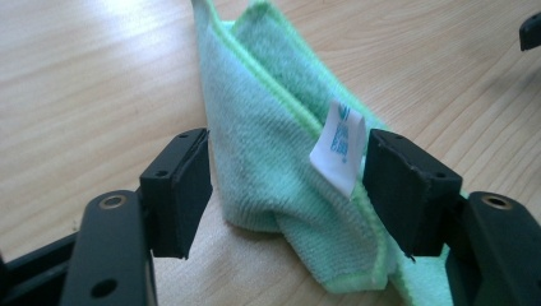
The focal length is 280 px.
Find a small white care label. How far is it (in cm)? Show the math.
Location: (337, 152)
Endpoints: (328, 180), (355, 112)
Apparent span = √((355 - 328)² + (180 - 112)²) = 73 px
Real span ≈ 2.6 cm
Depth = focal length · real span / apparent span = 280 · 2.6 / 73 = 10.0 cm
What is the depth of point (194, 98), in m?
0.194
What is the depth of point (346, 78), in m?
0.218
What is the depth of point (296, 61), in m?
0.164
